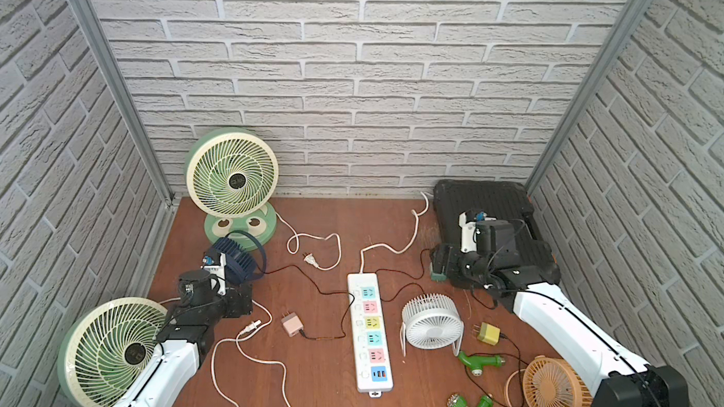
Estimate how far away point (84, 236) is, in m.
0.85
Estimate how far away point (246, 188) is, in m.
0.97
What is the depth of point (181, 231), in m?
1.14
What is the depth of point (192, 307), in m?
0.67
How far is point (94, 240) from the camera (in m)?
0.89
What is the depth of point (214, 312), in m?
0.74
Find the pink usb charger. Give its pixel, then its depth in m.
(291, 322), 0.927 m
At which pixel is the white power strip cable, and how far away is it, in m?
(420, 214), 1.182 m
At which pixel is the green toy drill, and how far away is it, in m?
(454, 405), 0.801 m
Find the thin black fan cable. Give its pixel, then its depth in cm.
(281, 269), 102.0 cm
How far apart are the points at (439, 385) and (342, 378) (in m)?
0.22
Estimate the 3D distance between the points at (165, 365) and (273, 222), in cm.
63.9
